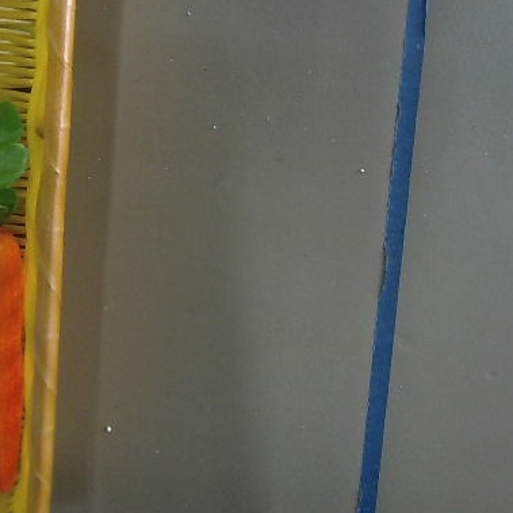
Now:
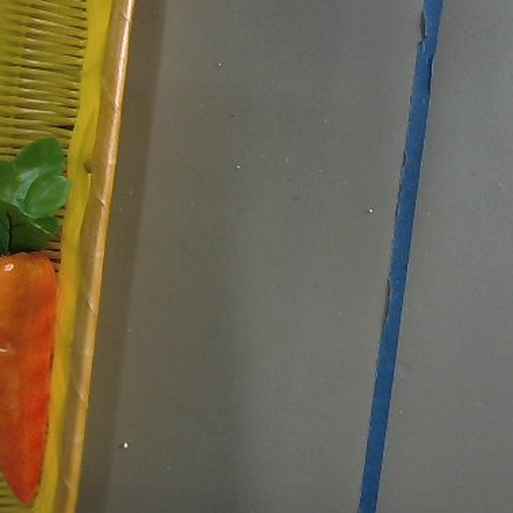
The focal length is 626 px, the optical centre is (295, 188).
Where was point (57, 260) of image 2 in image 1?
[22, 235]
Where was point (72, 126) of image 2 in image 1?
[29, 88]
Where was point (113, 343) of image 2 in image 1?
[89, 321]
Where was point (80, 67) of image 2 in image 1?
[34, 21]
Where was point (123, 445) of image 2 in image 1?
[107, 429]
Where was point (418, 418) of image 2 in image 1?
[421, 392]
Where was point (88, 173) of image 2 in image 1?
[41, 139]
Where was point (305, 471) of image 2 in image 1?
[300, 450]
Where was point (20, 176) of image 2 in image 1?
out of view
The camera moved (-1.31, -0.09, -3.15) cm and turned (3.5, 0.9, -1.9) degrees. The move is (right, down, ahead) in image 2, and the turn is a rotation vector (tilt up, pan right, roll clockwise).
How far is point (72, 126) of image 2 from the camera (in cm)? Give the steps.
Same point in image 1: (29, 88)
Lens distortion: small
Corrected for the turn = (29, 88) rotated by (-3.5, -0.9, 1.9) degrees = (22, 117)
Parallax in x = 22 - 72 = -50 px
Pixels from centre = 22 - 295 = -273 px
Depth = (focal length · move right - pixels from centre · move ahead) / parallax = (626 · (-1.31) - (-273) · (-3.15)) / (-50) = (-820.06 - 859.95) / (-50) = -1680.01 / (-50) = 33.6 cm
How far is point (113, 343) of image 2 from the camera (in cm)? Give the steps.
Same point in image 1: (89, 321)
Lens distortion: small
Corrected for the turn = (89, 321) rotated by (-3.5, -0.9, 1.9) degrees = (70, 355)
Parallax in x = 70 - 113 = -43 px
Pixels from centre = 70 - 295 = -225 px
Depth = (focal length · move right - pixels from centre · move ahead) / parallax = (626 · (-1.31) - (-225) · (-3.15)) / (-43) = (-820.06 - 708.75) / (-43) = -1528.81 / (-43) = 35.6 cm
